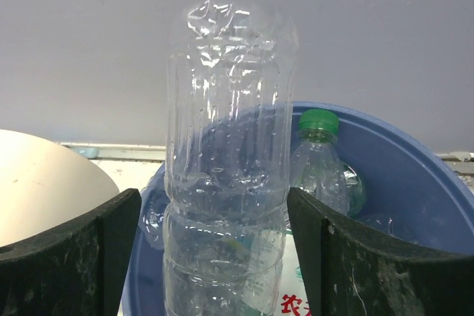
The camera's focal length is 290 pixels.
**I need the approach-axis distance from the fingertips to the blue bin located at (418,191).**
3.6 centimeters

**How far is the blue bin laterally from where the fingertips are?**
right 15.3 centimeters

